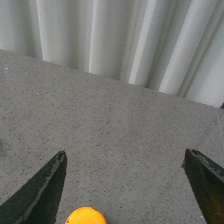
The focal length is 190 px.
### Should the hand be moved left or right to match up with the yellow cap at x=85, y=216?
left

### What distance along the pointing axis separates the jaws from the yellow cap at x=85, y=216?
1.0 in

